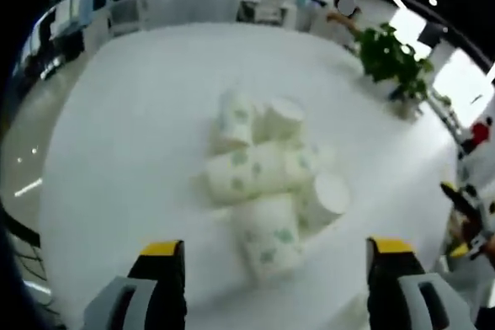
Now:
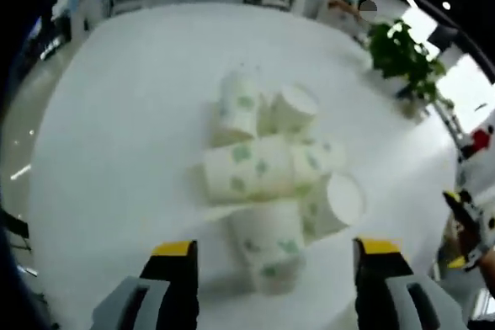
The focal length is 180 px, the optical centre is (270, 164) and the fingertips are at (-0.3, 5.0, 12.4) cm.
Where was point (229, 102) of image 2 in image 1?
[227, 116]
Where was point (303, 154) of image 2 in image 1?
[294, 157]
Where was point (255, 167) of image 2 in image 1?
[251, 169]
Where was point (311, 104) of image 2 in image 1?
[298, 111]
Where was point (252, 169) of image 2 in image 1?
[249, 172]
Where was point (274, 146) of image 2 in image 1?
[268, 152]
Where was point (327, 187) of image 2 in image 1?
[315, 182]
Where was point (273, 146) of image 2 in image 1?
[266, 152]
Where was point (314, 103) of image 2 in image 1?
[300, 110]
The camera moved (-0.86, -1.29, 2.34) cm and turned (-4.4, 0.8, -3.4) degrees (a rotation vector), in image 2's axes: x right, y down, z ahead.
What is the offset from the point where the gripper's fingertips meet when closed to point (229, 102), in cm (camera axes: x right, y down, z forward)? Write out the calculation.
Match in image 1: (227, 116)
Lens distortion: small
Corrected for the turn = (227, 116) rotated by (4.4, -0.8, 3.4) degrees = (227, 98)
Disparity in y = 98 - 102 = -4 px, too small to triangulate
Estimated depth ~ 19.6 cm
Right of the camera ~ -4.8 cm
Down from the camera ~ -7.2 cm
From the fingertips = (right, down, depth) - fingertips = (-4.8, -7.2, 19.6) - (-0.3, 5.0, 12.4) = (-4.5, -12.2, 7.2) cm
Is that point where the fingertips would close? no
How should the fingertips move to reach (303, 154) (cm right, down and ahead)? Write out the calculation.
Match in image 1: (294, 157)
Lens distortion: small
Corrected for the turn = (294, 157) rotated by (4.4, -0.8, 3.4) degrees = (292, 144)
Disparity in x = 292 - 303 = -11 px
Pixels from centre = 292 - 270 = 22 px
Depth = (focal length * move right - pixels from centre * move ahead) / disparity = (180 * (-0.86) - 22 * 2.34) / (-11) = (-154.8 - 51.48) / (-11) = -206.28 / (-11) = 18.8 cm
Right of the camera = (x - centre x) * depth / focal length = (303 - 270) * 18.8 / 180 = 3.4 cm
Down from the camera = (y - centre y) * depth / focal length = (154 - 164) * 18.8 / 180 = -1.0 cm
From the fingertips = (right, down, depth) - fingertips = (3.4, -1.0, 18.8) - (-0.3, 5.0, 12.4) = (3.7, -6.0, 6.4) cm
Is that point where the fingertips would close? no
